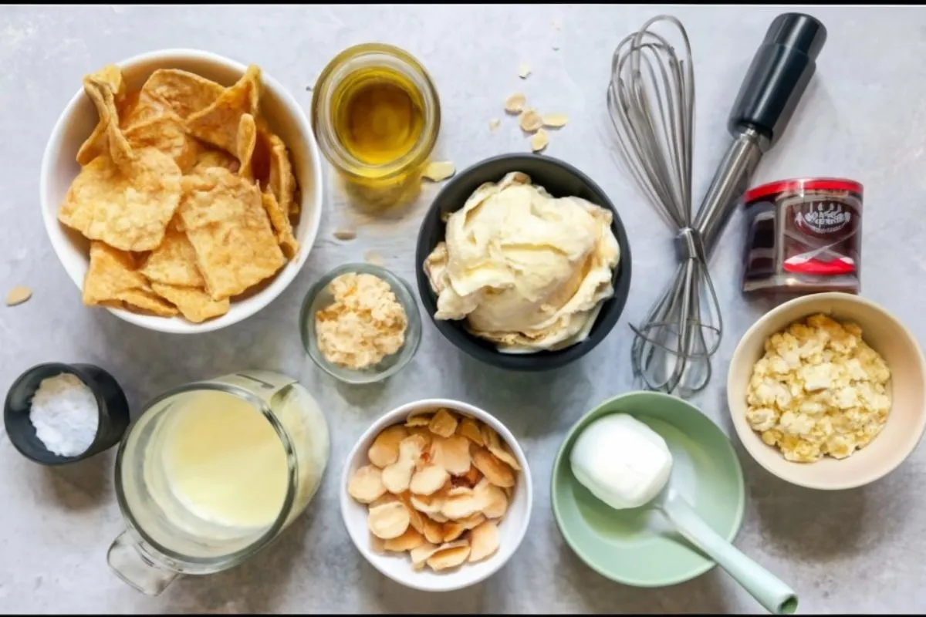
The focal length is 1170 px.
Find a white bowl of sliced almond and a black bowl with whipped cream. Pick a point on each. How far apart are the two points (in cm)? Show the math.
White bowl of sliced almond: pixel (437, 495), depth ≈ 70.4 cm
Black bowl with whipped cream: pixel (522, 263), depth ≈ 66.5 cm
Gap across the image ≈ 14.6 cm
Depth gap = 70.4 - 66.5 = 3.9 cm
Distance = √(gap across the image² + depth gap²) = √(14.6² + 3.9²) = 15.1 cm
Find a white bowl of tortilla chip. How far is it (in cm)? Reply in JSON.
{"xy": [275, 121], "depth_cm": 70.9}
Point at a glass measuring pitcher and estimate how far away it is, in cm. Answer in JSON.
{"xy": [214, 474], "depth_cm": 71.1}
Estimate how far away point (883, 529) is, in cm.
76.6
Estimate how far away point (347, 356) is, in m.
0.707
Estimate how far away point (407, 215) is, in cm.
75.6
